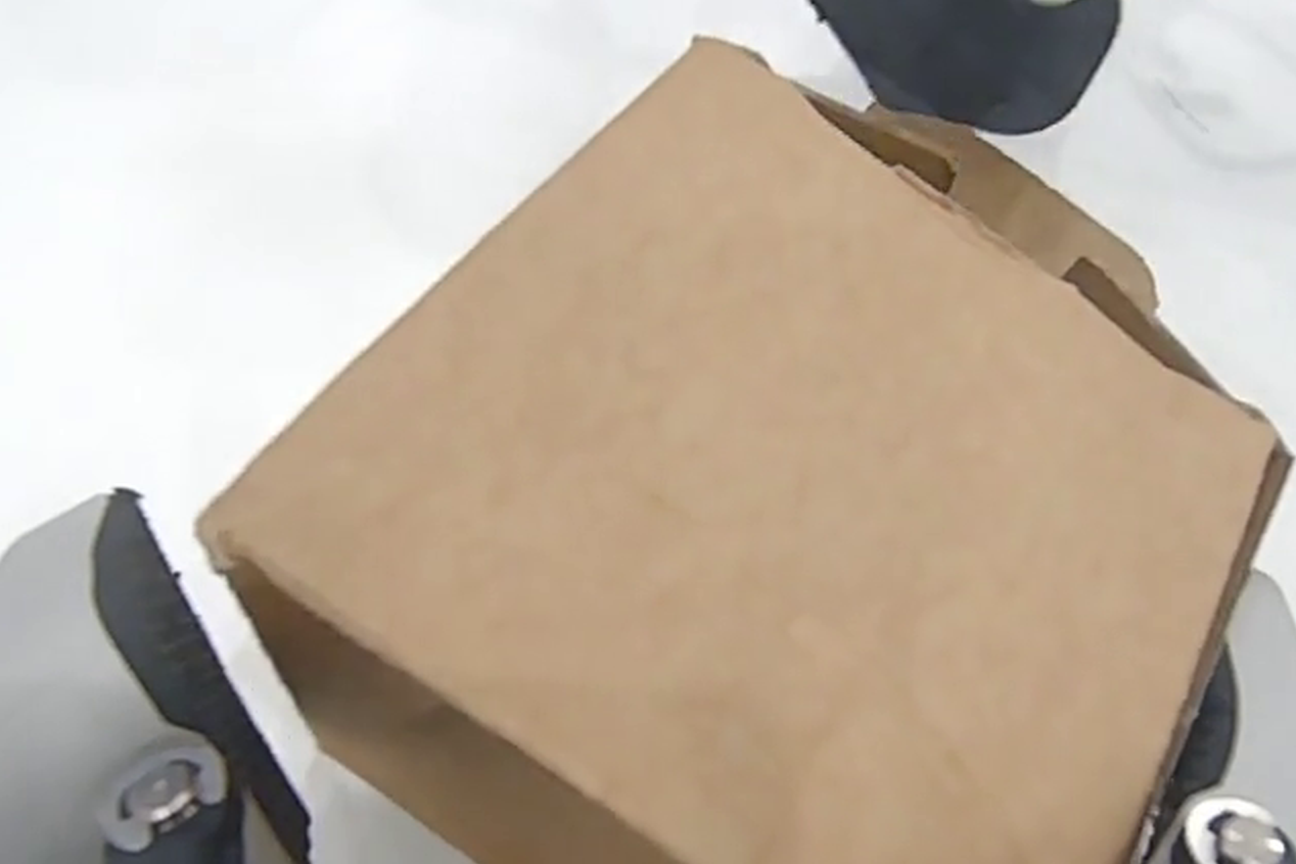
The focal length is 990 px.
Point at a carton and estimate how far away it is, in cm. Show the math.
Location: (773, 558)
Edges: (436, 287), (1147, 804)
Apparent size = sqrt((1147 - 436)^2 + (804 - 287)^2) = 879 px
Actual size ≈ 8.4 cm
Distance from the camera = focal length * actual size / apparent size = 990 * 8.4 / 879 = 9.5 cm
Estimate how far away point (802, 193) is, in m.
0.108
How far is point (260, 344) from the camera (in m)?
0.170
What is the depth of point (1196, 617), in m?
0.097
